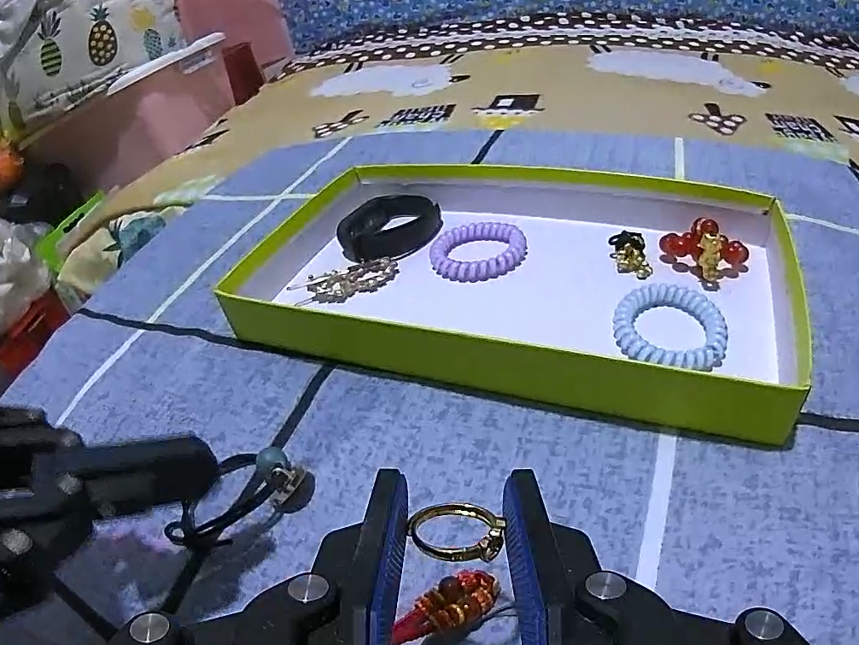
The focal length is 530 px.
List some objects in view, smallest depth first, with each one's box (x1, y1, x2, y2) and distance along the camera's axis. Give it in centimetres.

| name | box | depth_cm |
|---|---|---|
| blue spiral hair tie | [613, 283, 728, 372] | 20.4 |
| green shallow box | [215, 165, 812, 444] | 24.1 |
| purple spiral hair tie | [429, 221, 528, 283] | 27.7 |
| black wristband | [336, 195, 442, 263] | 29.7 |

